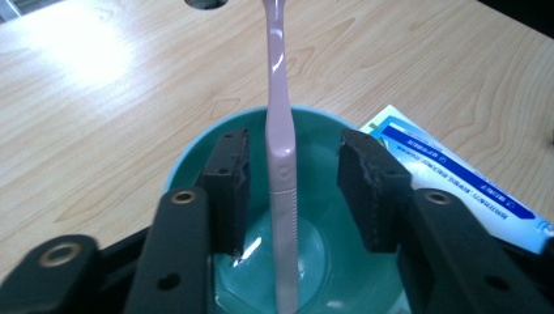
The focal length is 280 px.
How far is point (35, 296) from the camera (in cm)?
4.8
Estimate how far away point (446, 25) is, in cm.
32.0
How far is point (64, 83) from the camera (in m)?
0.238
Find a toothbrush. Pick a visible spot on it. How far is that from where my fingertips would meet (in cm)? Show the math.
Where the fingertips would meet: pixel (302, 162), depth ≈ 11.2 cm
Toothbrush: pixel (280, 134), depth ≈ 10.8 cm
Ahead = object depth - fingertip depth = 10.8 - 11.2 = -0.4 cm
Right of the fingertips ≈ -0.9 cm
Down from the fingertips ≈ -1.1 cm
Straight-line distance = √(ahead² + right² + down²) = √((-0.4)² + (-0.9)² + (-1.1)²) = 1.5 cm
